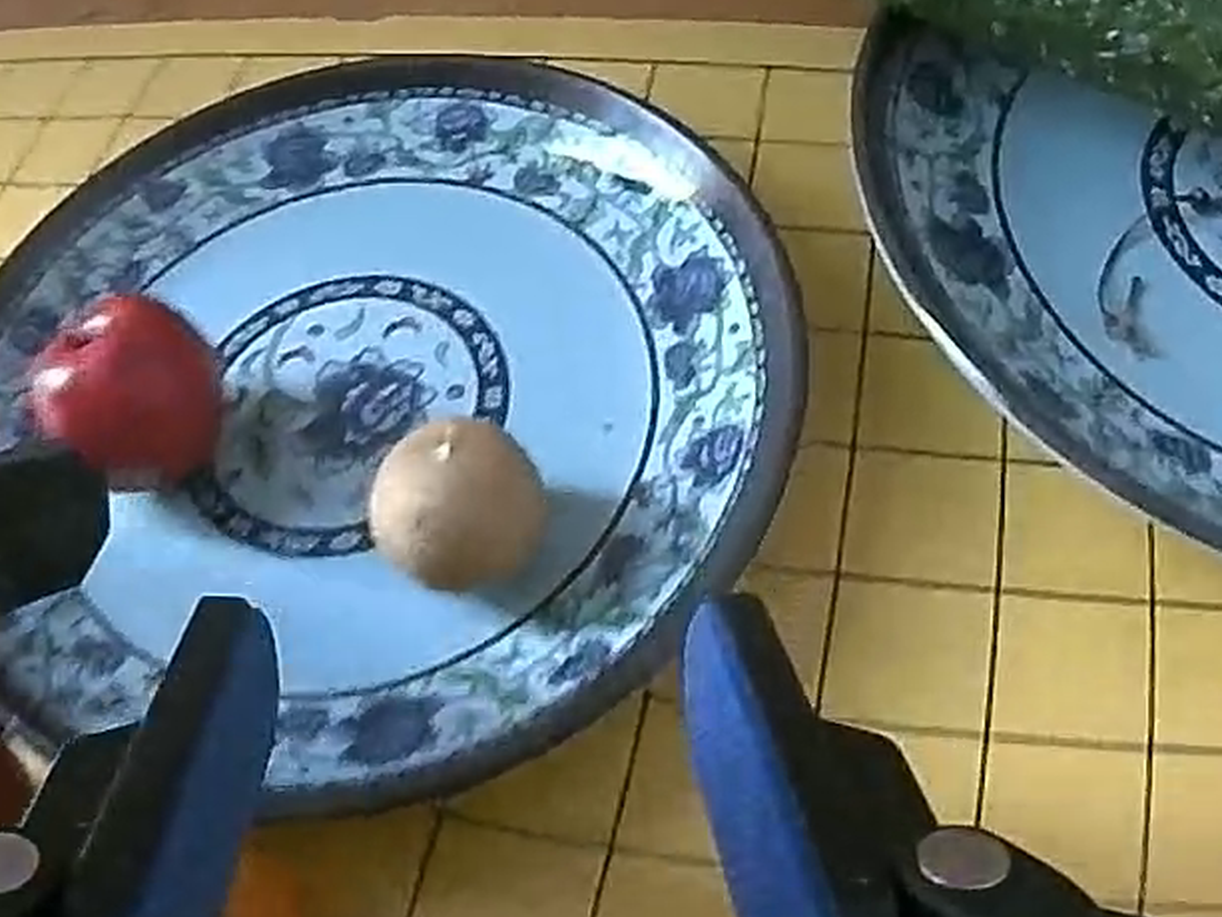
Seen from the wrist camera, is moving the small round brown fruit located at [457, 507] toward the small red fruit located at [124, 381] a move to the right or to the left?
left

To reach the small round brown fruit located at [457, 507] in this image, which way should the blue-patterned plate located at [389, 246] go vertically?
down

Quick one: the small round brown fruit located at [457, 507] narrower than 47 mm?
yes

Which horizontal direction in the frame leads the blue-patterned plate located at [389, 246] to the small red fruit located at [124, 381]?
left

